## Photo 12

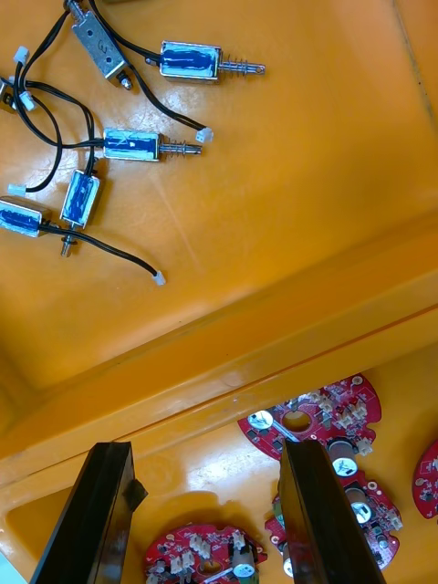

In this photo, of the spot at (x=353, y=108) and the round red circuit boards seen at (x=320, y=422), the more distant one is the round red circuit boards seen at (x=320, y=422).
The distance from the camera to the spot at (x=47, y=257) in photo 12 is 0.225 m.
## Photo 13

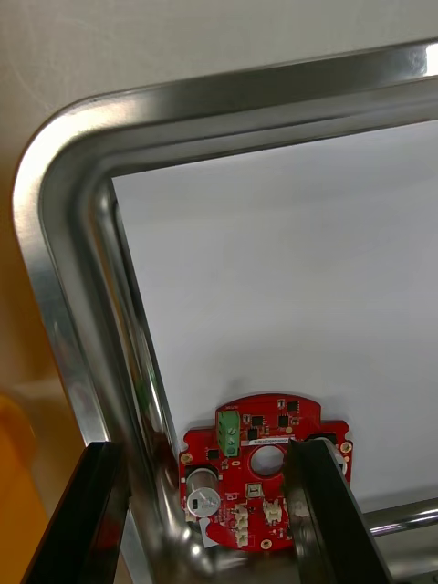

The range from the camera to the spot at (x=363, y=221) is 0.160 m.
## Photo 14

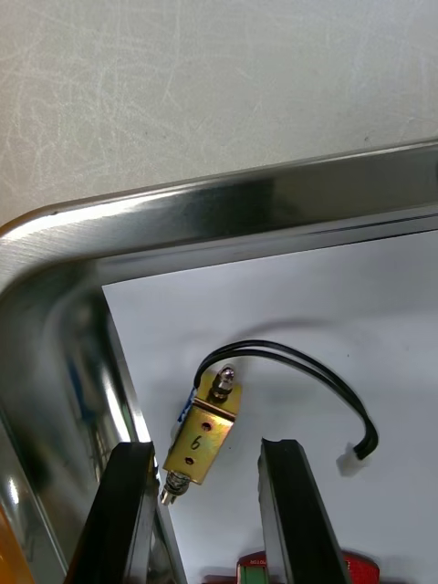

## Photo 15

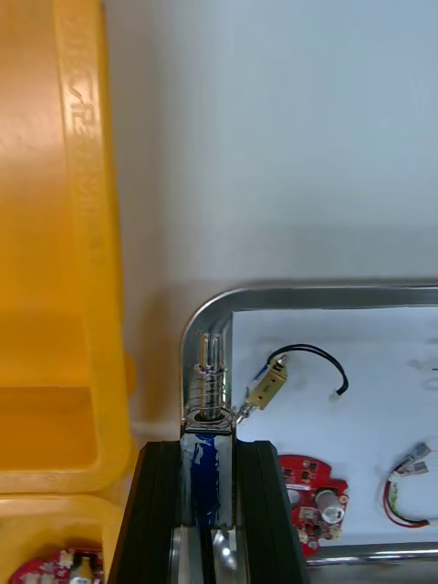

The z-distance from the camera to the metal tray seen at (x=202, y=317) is 0.196 m.
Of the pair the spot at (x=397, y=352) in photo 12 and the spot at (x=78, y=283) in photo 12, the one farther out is the spot at (x=78, y=283) in photo 12.
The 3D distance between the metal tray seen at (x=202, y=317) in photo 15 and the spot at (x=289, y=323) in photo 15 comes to 0.065 m.
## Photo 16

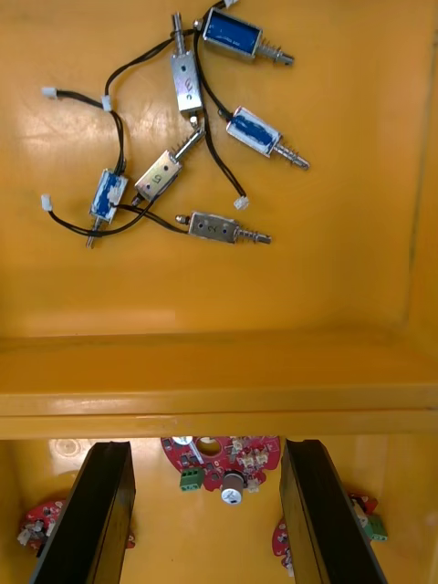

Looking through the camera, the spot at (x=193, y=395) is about 0.196 m away.
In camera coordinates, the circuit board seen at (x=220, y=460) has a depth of 0.275 m.
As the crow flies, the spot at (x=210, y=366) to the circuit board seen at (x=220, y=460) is 0.105 m.
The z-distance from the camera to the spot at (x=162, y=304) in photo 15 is 0.225 m.
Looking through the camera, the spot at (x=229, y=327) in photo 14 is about 0.108 m away.
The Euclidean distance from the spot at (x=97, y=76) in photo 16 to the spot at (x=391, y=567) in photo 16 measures 0.412 m.
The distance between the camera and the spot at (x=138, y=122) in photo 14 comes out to 0.095 m.
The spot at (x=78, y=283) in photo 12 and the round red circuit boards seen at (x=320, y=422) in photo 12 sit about 0.181 m from each other.
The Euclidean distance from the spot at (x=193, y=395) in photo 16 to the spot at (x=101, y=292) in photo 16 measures 0.101 m.
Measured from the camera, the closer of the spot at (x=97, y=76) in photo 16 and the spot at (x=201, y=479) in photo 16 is the spot at (x=97, y=76) in photo 16.
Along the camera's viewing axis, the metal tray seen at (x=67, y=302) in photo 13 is 0.130 m out.
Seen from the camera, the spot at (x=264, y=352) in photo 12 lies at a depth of 0.165 m.
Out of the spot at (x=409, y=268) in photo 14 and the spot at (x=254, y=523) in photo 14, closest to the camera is the spot at (x=409, y=268) in photo 14.
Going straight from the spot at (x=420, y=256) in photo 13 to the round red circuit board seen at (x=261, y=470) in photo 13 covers 0.135 m.
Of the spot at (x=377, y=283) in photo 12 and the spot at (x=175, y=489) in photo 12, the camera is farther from the spot at (x=175, y=489) in photo 12.
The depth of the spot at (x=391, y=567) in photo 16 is 0.281 m.
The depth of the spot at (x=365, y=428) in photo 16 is 0.197 m.
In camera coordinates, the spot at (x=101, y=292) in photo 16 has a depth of 0.249 m.
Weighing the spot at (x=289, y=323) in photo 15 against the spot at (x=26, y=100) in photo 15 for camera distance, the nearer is the spot at (x=26, y=100) in photo 15.
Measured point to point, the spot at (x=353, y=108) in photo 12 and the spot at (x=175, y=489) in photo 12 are 0.281 m apart.
